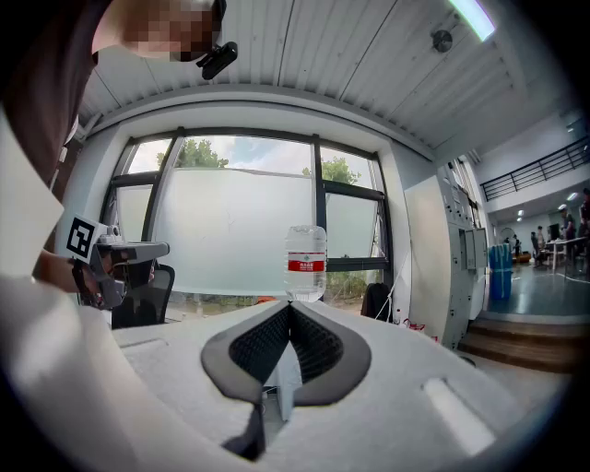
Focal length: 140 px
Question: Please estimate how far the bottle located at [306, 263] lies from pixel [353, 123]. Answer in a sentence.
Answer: Between the bottle located at [306, 263] and pixel [353, 123], the distance is 1.69 metres.

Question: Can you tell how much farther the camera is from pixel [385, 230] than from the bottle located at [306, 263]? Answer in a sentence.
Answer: The additional distance from the camera to pixel [385, 230], beyond the bottle located at [306, 263], is 0.77 metres.

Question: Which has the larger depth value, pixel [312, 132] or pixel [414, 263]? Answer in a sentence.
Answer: Of pixel [312, 132] and pixel [414, 263], the camera is farther from pixel [312, 132].

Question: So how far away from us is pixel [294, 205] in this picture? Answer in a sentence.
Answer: Seen from the camera, pixel [294, 205] lies at a depth of 1.37 metres.

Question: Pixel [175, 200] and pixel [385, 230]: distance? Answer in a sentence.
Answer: Pixel [175, 200] and pixel [385, 230] sit about 2.32 metres from each other.

